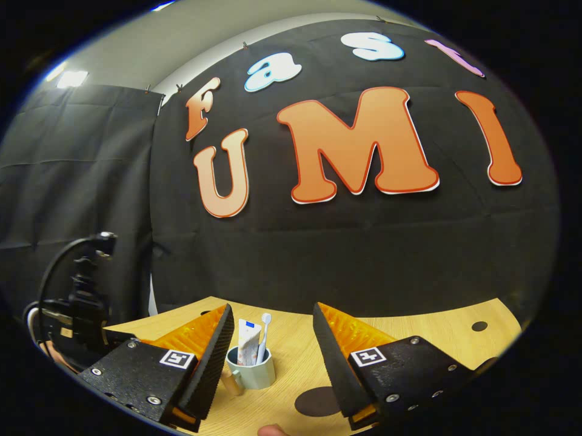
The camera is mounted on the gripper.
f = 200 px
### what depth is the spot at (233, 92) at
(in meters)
Approximately 0.599 m.

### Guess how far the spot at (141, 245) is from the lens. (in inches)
Approximately 27.4 in.

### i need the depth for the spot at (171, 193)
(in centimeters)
Approximately 75.4 cm.

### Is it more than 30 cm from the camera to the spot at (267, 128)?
Yes.

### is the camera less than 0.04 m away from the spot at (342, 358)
No.

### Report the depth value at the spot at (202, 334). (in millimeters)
Approximately 89 mm.

